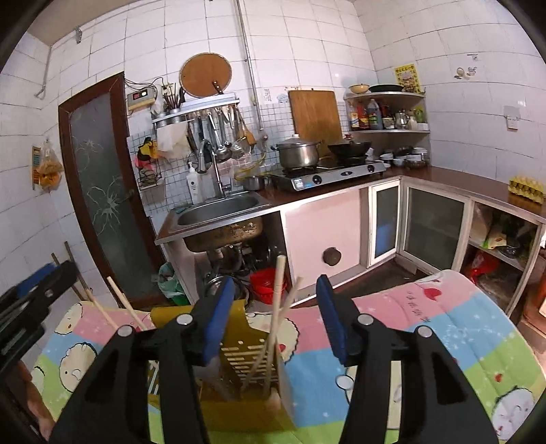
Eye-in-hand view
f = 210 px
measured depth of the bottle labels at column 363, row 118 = 1.6 m
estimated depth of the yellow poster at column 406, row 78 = 1.3 m
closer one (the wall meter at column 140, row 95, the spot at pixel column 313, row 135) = The wall meter at column 140, row 95
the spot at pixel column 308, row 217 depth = 1.2 m
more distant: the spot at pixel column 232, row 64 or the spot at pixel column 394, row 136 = The spot at pixel column 394, row 136
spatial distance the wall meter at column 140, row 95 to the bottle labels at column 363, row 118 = 1.8 m
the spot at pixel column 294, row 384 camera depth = 0.2 m
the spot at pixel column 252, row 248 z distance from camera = 1.5 m
